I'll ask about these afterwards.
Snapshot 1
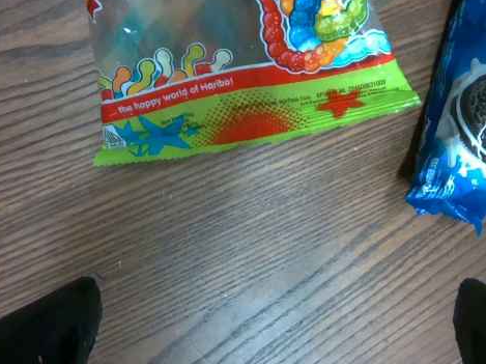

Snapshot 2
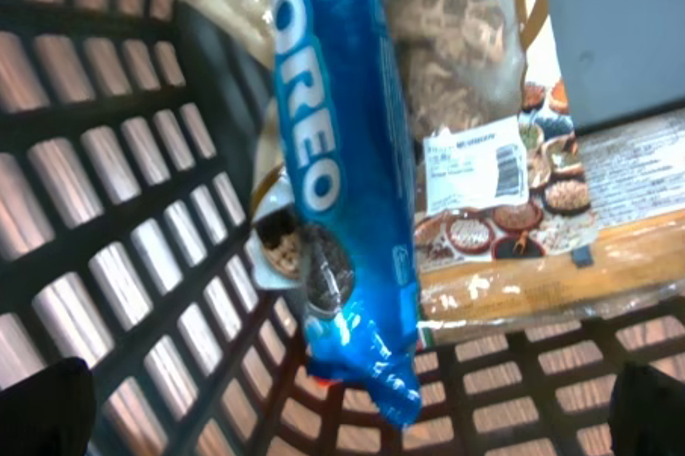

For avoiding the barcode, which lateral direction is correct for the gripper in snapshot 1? Right
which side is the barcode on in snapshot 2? Right
